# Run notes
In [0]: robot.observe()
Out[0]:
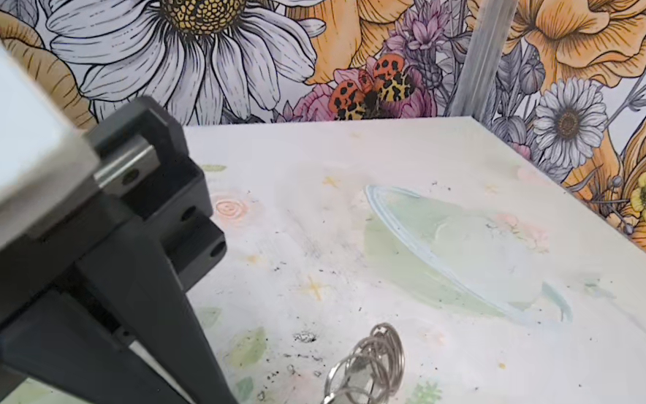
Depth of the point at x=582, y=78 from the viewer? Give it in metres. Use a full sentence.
In camera coordinates, the point at x=582, y=78 has a depth of 0.704 m.
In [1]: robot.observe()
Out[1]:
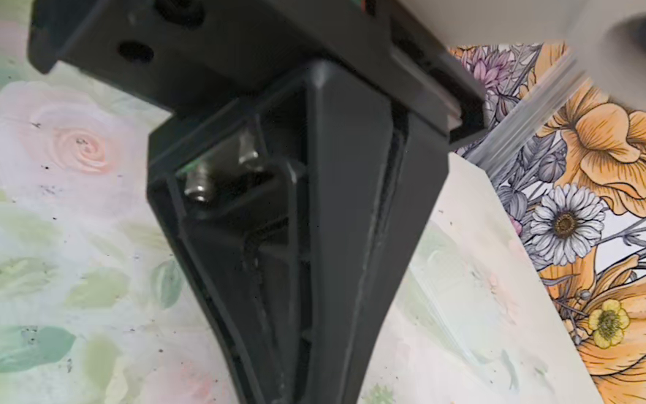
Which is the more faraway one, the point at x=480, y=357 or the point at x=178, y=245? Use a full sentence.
Between the point at x=480, y=357 and the point at x=178, y=245, the more distant from the lens is the point at x=480, y=357.
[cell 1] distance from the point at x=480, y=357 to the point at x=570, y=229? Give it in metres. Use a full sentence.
The straight-line distance between the point at x=480, y=357 and the point at x=570, y=229 is 0.368 m.
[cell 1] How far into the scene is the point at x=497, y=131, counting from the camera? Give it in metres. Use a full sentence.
The point at x=497, y=131 lies at roughly 0.872 m from the camera.
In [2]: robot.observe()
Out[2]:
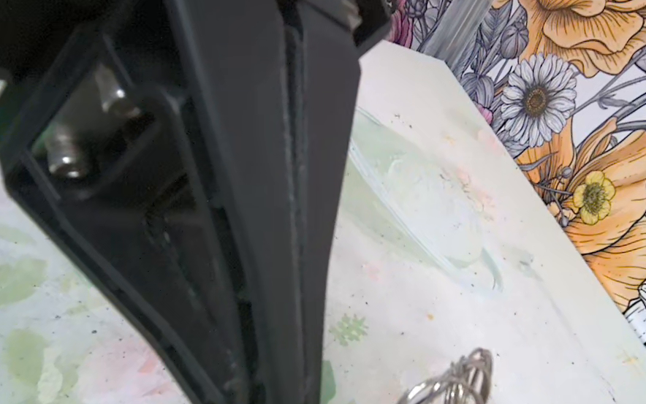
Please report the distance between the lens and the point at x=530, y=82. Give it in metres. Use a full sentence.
From the look of it, the point at x=530, y=82 is 0.741 m from the camera.
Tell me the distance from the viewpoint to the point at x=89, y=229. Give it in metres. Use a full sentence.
The point at x=89, y=229 has a depth from the camera of 0.106 m.
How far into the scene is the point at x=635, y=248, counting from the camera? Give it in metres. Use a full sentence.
The range from the camera to the point at x=635, y=248 is 0.579 m.
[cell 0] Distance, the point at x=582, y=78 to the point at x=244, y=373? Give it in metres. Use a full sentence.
The point at x=582, y=78 and the point at x=244, y=373 are 0.619 m apart.
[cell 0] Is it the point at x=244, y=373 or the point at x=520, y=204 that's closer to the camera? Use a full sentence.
Of the point at x=244, y=373 and the point at x=520, y=204, the one in front from the camera's view is the point at x=244, y=373.
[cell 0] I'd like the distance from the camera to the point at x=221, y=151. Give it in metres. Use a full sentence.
From where the picture was taken, the point at x=221, y=151 is about 0.626 m away.
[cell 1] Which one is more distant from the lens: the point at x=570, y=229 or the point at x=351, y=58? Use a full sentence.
Comparing how far the point at x=570, y=229 and the point at x=351, y=58 are from the camera, the farther is the point at x=570, y=229.
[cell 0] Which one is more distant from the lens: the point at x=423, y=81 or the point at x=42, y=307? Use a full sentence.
Of the point at x=423, y=81 and the point at x=42, y=307, the one farther from the camera is the point at x=423, y=81.
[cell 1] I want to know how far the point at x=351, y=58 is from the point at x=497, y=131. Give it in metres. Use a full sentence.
The point at x=351, y=58 and the point at x=497, y=131 are 0.836 m apart.
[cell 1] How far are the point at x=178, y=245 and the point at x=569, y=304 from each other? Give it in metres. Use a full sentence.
The segment joining the point at x=178, y=245 and the point at x=569, y=304 has a length of 0.711 m.
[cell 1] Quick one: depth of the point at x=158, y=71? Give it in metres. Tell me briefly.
The camera depth at the point at x=158, y=71 is 0.113 m.
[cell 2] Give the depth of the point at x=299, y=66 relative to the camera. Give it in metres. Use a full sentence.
In camera coordinates, the point at x=299, y=66 has a depth of 0.097 m.
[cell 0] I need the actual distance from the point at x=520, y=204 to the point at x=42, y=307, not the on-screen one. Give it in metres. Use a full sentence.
Between the point at x=520, y=204 and the point at x=42, y=307, the distance is 0.597 m.
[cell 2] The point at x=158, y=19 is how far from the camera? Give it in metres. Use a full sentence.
The camera sees the point at x=158, y=19 at a depth of 0.084 m.
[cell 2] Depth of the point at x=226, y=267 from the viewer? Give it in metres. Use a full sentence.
The point at x=226, y=267 appears at a camera distance of 0.085 m.
